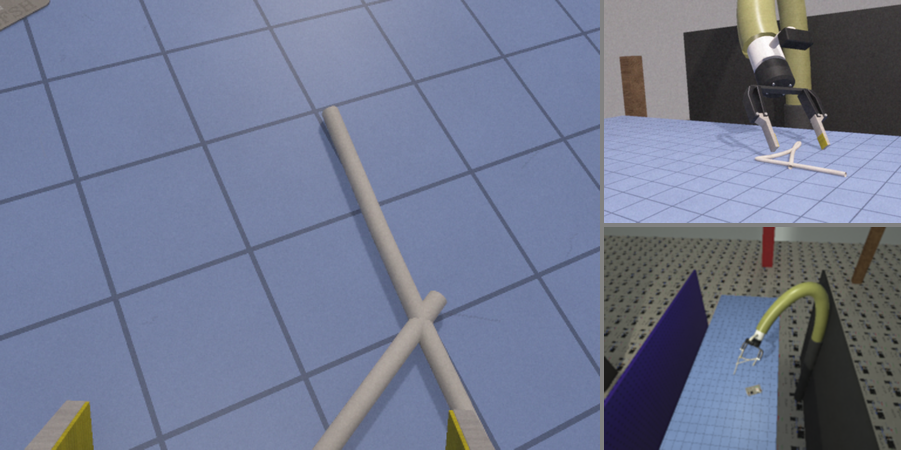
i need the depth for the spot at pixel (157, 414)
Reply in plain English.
It's roughly 6.1 inches from the lens.
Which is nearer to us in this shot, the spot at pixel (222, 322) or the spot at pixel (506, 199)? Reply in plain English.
The spot at pixel (222, 322).
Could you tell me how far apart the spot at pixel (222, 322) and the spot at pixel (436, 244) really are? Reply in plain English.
Roughly 3.0 inches.
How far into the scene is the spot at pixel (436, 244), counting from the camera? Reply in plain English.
Maybe 7.5 inches.
